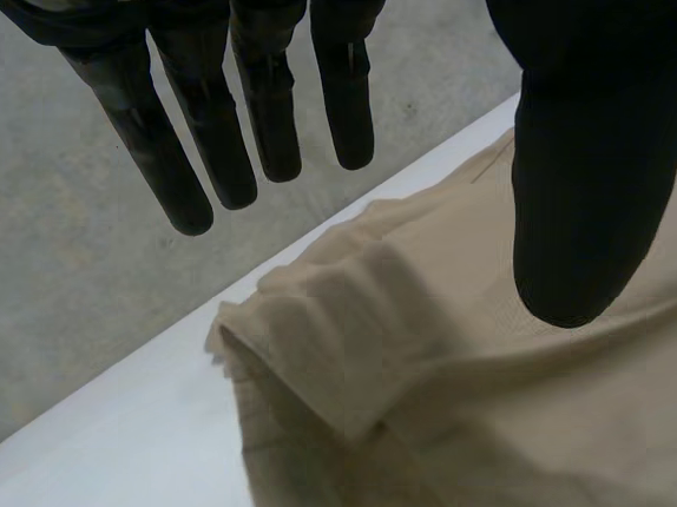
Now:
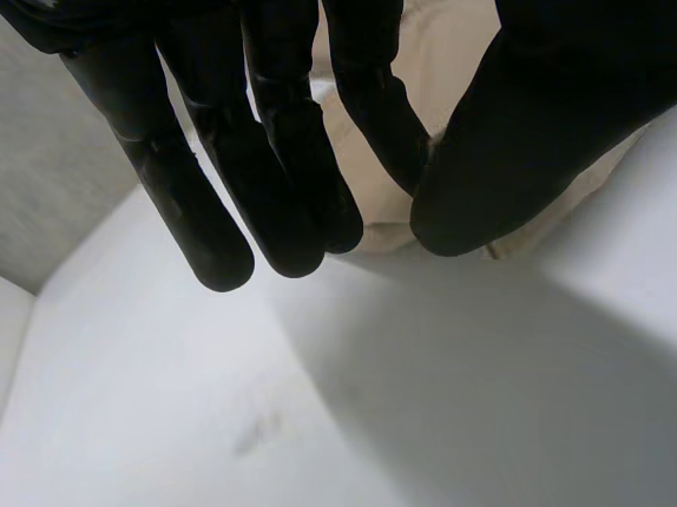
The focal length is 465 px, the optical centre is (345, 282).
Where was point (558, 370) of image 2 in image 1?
out of view
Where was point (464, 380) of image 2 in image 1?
out of view
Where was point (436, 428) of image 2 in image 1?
out of view
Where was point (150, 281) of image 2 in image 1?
out of view
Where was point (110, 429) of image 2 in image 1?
out of view
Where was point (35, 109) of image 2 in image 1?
[39, 272]
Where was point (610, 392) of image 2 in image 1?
out of view
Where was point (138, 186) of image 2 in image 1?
[123, 361]
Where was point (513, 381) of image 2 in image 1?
out of view
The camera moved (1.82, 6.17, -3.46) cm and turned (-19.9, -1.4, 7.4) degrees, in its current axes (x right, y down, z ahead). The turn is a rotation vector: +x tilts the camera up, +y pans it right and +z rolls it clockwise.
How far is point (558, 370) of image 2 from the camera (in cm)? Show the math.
Match in image 1: out of view, so can't triangulate
Estimated depth ≈ 14.3 cm
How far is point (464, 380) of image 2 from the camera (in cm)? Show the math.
Match in image 1: out of view, so can't triangulate
Estimated depth ≈ 15.9 cm
